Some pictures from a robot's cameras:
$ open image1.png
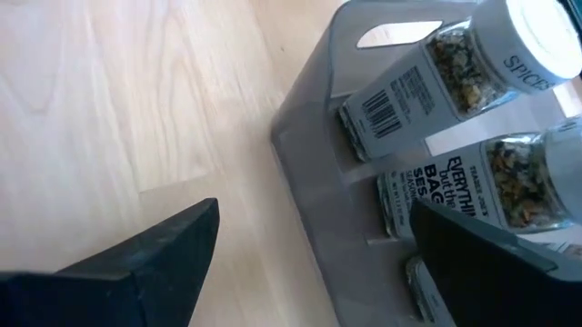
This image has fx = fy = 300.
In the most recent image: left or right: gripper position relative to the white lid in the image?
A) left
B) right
A
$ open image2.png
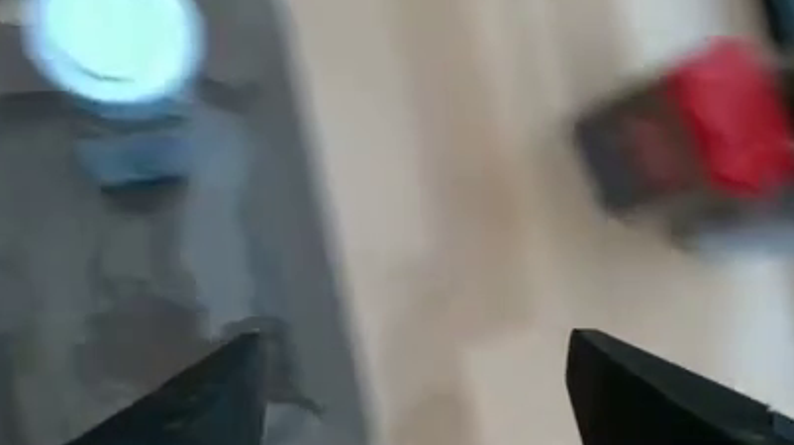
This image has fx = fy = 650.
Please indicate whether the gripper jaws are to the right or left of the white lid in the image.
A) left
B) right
B
